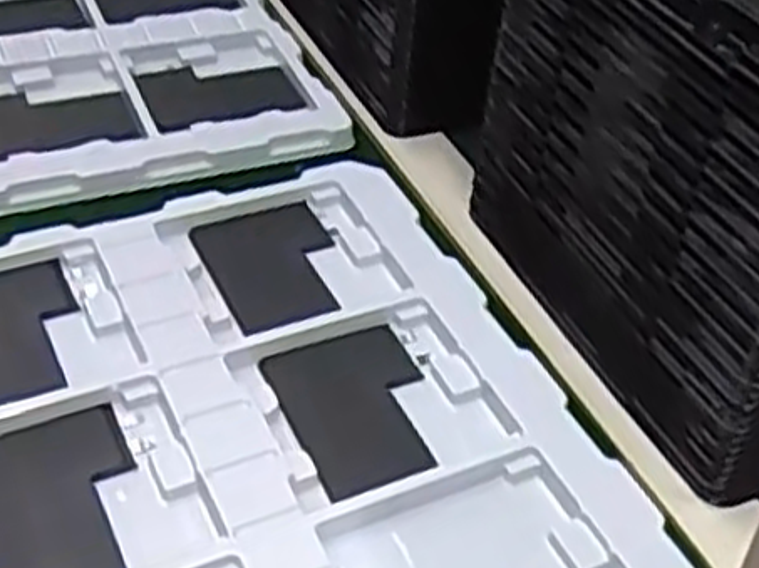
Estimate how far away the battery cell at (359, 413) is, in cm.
49.7
